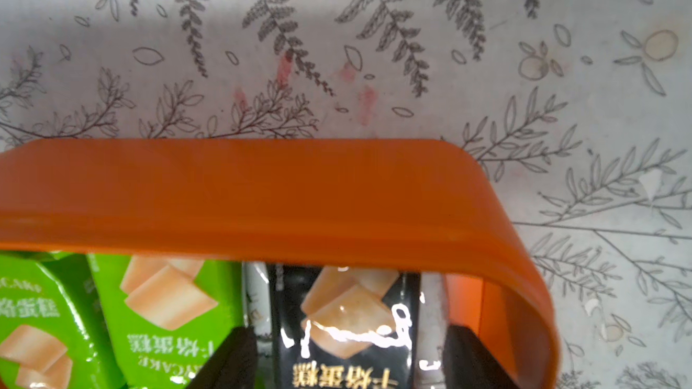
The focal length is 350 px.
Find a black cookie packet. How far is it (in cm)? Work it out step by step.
Position in the image: (342, 311)
Endpoints: (273, 345), (413, 352)
Apparent span = sqrt((413 - 273)**2 + (352 - 345)**2) = 140 px
True span ~ 4.1 cm
Distance = focal length * true span / apparent span = 350 * 4.1 / 140 = 10.2 cm
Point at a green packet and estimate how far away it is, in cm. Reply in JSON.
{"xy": [28, 300], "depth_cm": 11.3}
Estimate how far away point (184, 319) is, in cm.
10.6
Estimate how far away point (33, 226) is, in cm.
7.3
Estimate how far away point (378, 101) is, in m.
0.113
